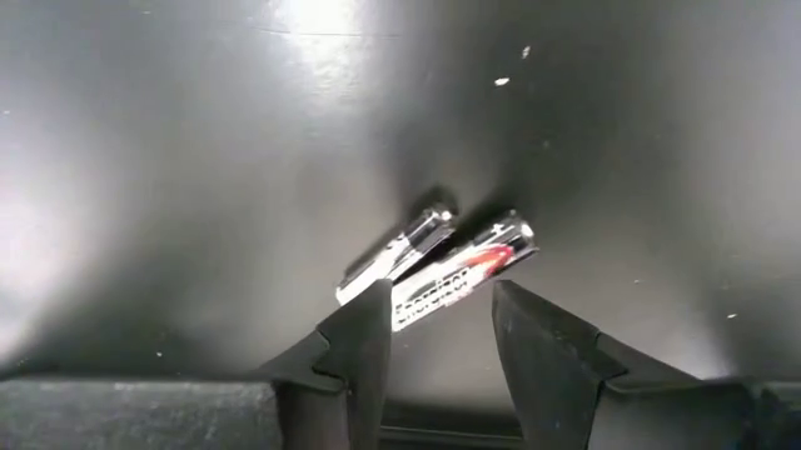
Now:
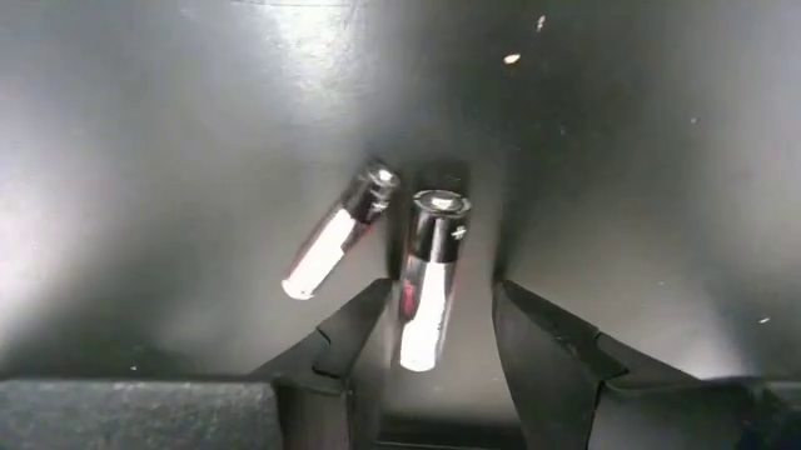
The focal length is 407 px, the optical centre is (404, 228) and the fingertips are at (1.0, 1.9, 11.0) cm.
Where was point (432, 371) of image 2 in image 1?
[434, 363]
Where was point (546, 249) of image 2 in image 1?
[538, 250]
